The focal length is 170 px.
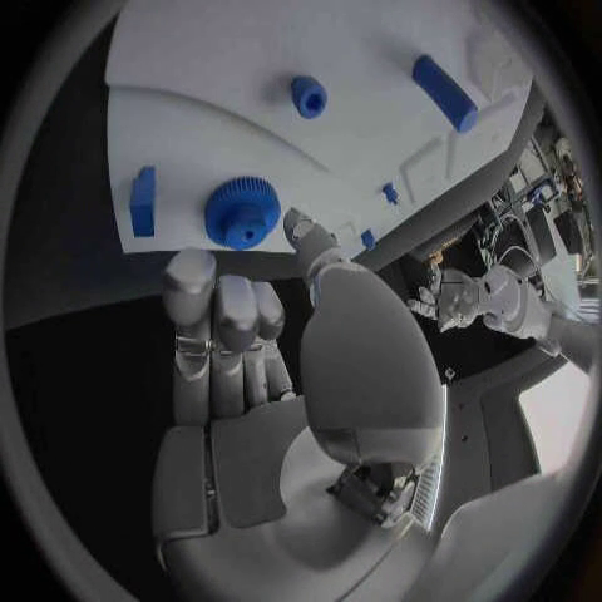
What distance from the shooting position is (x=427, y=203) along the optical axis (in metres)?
0.23

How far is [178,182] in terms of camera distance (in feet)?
0.27

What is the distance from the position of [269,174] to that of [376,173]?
106 mm

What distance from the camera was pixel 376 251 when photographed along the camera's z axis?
41.5 centimetres

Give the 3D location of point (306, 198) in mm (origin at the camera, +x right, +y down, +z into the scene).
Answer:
(10, -76, 145)

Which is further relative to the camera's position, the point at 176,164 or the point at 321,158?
the point at 321,158

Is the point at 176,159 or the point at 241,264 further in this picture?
the point at 241,264

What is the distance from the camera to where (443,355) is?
6.601ft

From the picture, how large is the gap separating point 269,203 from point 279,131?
0.155 feet

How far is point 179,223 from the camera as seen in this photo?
0.362 feet

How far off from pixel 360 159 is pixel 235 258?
16.5 centimetres

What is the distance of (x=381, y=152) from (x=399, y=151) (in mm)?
22

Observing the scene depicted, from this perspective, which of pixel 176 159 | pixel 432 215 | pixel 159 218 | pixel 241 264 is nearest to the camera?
pixel 176 159

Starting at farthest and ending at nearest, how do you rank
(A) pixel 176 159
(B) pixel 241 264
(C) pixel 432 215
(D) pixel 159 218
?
(C) pixel 432 215
(B) pixel 241 264
(D) pixel 159 218
(A) pixel 176 159

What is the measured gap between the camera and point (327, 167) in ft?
0.36

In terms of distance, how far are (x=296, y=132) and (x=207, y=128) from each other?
0.159 ft

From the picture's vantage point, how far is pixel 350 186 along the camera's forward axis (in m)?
0.15

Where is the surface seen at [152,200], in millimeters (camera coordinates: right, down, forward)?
(-70, -40, 58)

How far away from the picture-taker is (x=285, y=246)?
21.2 cm

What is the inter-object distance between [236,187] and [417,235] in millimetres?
531

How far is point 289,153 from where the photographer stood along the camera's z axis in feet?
0.32

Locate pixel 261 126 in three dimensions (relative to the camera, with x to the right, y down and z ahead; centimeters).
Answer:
(-1.7, -7.1, 6.7)

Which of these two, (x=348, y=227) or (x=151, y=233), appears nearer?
(x=151, y=233)
